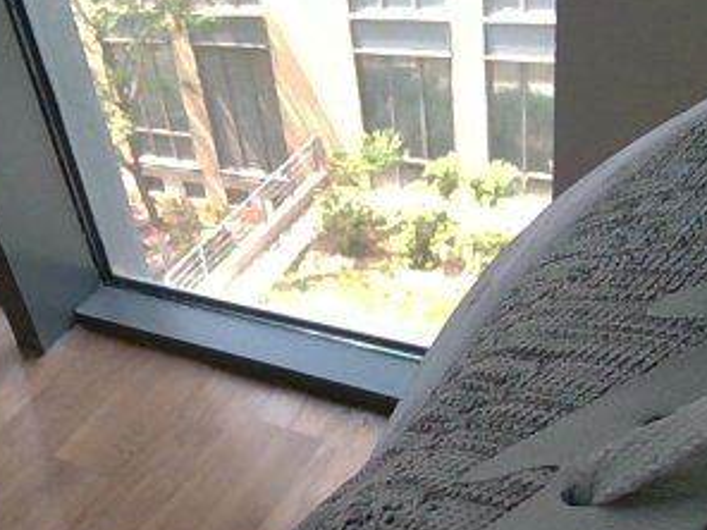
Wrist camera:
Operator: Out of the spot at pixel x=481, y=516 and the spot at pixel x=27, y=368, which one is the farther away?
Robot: the spot at pixel x=27, y=368
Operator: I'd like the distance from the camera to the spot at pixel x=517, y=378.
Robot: about 0.122 meters
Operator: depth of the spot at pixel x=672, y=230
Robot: about 0.142 meters
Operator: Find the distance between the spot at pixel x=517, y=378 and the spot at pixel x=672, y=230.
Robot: about 0.036 meters
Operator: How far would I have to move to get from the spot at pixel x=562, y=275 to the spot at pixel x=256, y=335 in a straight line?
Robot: about 1.249 meters
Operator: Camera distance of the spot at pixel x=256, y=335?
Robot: about 1.377 meters
